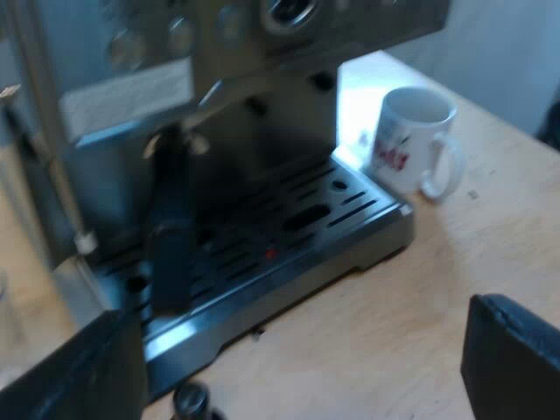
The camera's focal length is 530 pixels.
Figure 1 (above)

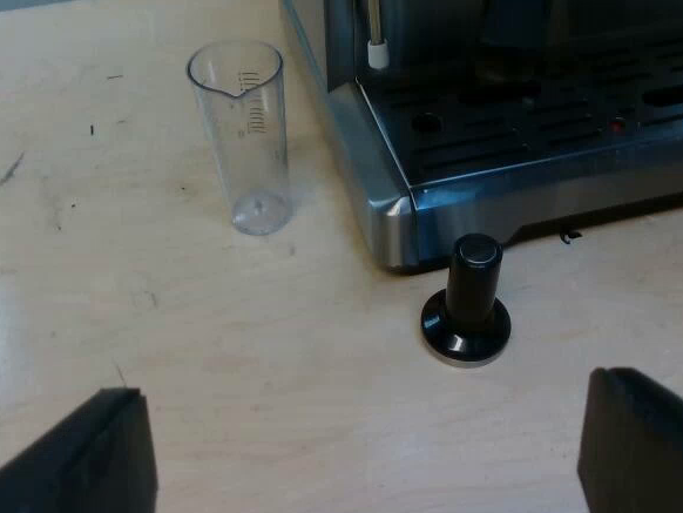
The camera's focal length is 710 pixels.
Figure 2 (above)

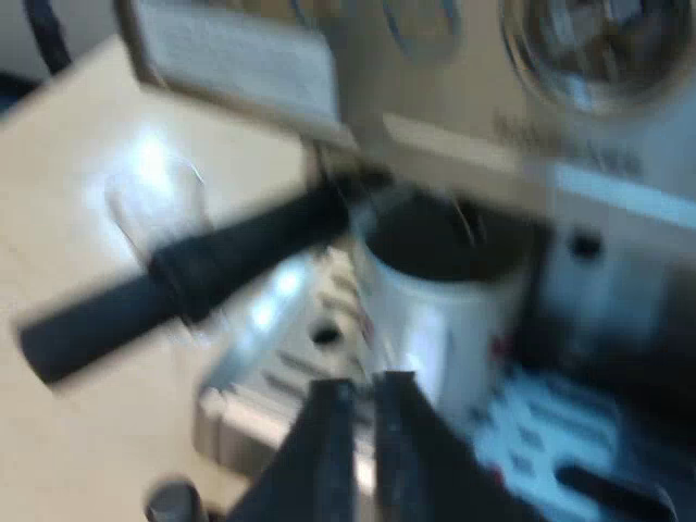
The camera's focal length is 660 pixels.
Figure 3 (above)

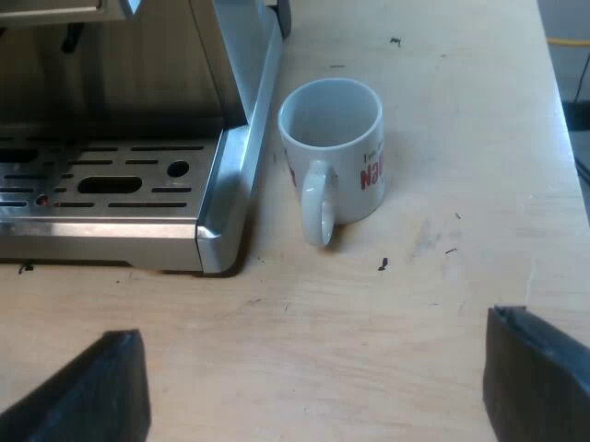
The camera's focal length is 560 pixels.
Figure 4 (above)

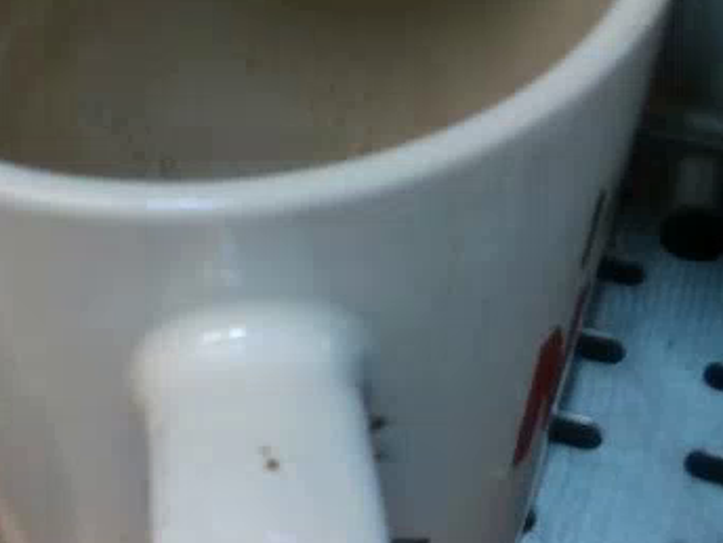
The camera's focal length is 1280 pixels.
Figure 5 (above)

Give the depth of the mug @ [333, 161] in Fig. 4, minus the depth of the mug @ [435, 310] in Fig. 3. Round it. 14 centimetres
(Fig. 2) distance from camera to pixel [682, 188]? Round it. 44 centimetres
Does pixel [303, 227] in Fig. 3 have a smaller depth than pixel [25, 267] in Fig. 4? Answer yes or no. yes
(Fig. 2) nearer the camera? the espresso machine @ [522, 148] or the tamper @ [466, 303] the tamper
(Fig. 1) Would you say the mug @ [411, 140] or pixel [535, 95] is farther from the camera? pixel [535, 95]
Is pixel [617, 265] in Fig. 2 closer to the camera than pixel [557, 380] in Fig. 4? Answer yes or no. no
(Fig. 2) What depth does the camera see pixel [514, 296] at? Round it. 42 centimetres
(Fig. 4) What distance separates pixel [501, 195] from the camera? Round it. 49 centimetres
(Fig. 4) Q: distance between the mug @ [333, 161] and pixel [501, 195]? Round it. 16 centimetres
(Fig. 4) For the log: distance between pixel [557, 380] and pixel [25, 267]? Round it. 51 centimetres
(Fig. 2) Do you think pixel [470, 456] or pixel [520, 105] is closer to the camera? pixel [470, 456]
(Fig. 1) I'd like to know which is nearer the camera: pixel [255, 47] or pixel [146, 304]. pixel [255, 47]
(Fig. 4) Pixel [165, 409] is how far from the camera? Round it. 41 centimetres
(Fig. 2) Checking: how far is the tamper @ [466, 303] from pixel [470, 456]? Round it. 8 centimetres
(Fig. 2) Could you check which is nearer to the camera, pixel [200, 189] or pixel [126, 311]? pixel [126, 311]
